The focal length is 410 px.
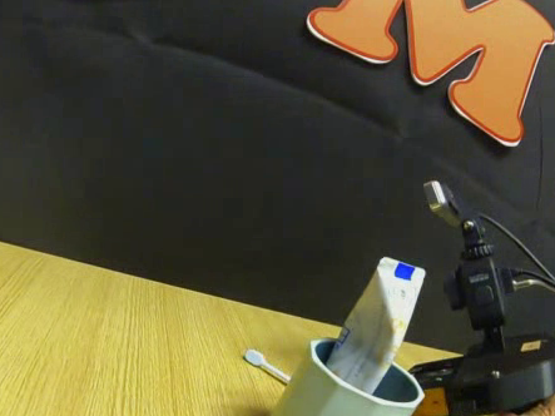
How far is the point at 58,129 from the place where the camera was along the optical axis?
44.3cm

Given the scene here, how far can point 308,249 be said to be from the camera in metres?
0.54

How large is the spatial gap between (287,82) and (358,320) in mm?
364

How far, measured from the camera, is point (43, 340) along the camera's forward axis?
0.911 feet

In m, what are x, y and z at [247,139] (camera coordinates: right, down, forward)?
(-0.035, -0.098, 0.492)

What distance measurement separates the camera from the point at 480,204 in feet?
1.88

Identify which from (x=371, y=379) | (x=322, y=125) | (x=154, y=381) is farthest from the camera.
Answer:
(x=322, y=125)

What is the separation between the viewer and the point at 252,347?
42.4 cm

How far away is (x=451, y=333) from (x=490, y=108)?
437 millimetres

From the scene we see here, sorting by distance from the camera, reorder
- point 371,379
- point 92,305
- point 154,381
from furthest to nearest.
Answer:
point 92,305 > point 154,381 > point 371,379

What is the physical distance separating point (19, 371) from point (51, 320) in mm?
99

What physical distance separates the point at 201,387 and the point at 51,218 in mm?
328

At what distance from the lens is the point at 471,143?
54.5cm

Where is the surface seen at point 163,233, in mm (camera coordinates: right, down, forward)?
(-147, 35, 499)

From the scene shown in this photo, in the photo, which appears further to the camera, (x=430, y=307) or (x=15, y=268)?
(x=430, y=307)

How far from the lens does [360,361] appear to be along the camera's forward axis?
219 millimetres

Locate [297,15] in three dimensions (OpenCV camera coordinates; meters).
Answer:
(0.035, -0.288, 0.463)

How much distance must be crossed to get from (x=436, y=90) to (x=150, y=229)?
45.2 centimetres

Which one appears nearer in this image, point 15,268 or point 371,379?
point 371,379

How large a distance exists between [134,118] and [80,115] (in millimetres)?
70

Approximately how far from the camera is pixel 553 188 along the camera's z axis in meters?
0.59

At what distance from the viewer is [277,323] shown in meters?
0.52

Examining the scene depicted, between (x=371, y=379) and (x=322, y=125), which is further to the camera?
(x=322, y=125)
